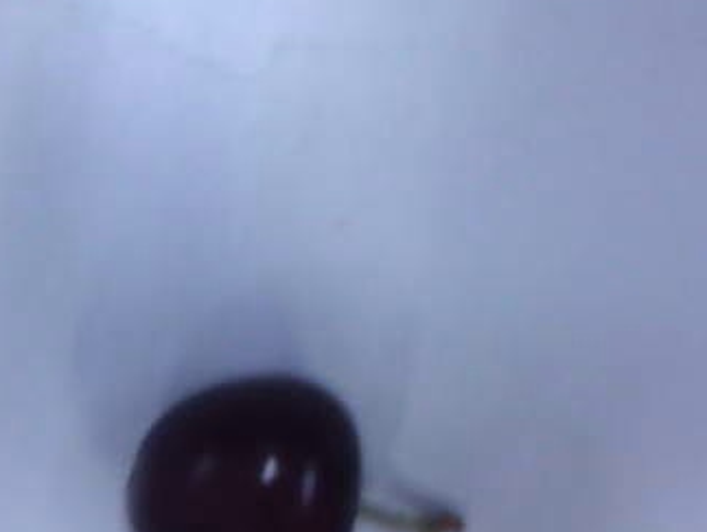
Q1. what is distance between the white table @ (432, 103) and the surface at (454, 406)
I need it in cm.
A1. ~4.1 centimetres

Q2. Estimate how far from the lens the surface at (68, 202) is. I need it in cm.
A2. ~13.4 centimetres

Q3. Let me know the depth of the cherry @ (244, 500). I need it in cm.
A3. ~11.6 centimetres

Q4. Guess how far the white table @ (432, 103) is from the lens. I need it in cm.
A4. ~13.7 centimetres

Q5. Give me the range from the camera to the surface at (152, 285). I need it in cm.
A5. ~13.5 centimetres

